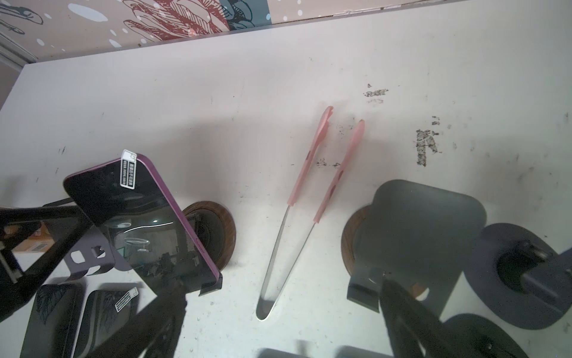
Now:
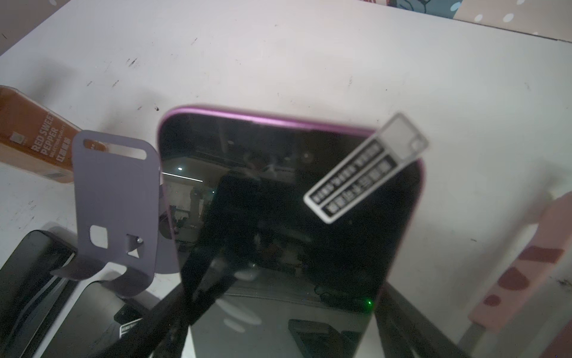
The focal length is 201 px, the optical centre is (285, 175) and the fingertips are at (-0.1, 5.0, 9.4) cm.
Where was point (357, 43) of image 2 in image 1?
[210, 70]
